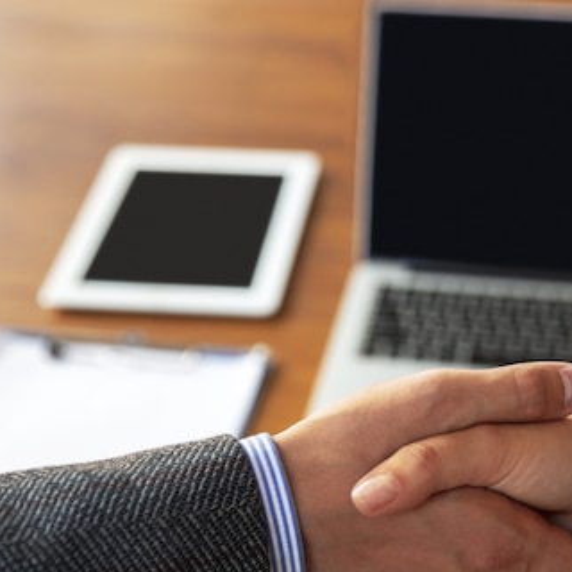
The laptop keyboard @ (x=544, y=333) appears at a camera distance of 4.2 ft.
The camera depth at the laptop screen @ (x=562, y=143) is 4.2 ft.
Looking through the camera, the white tablet @ (x=185, y=231) is about 4.5 ft away.
